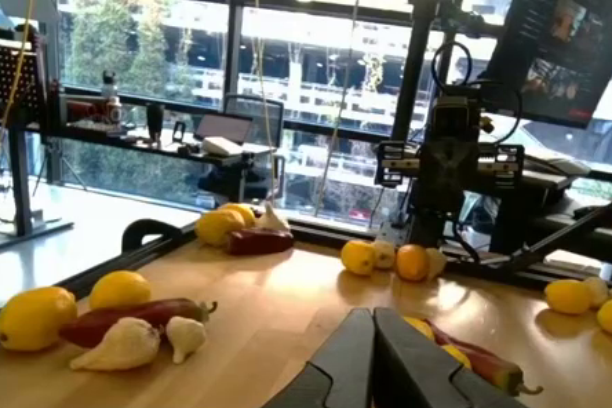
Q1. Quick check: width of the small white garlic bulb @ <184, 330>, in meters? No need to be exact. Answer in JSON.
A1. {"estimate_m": 0.03}

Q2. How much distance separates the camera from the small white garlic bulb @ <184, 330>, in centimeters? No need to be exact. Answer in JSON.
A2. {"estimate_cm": 40}

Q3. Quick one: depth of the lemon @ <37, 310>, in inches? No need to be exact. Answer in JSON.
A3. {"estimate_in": 15}

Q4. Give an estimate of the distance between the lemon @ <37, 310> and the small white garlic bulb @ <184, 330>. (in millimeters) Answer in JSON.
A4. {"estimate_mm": 122}

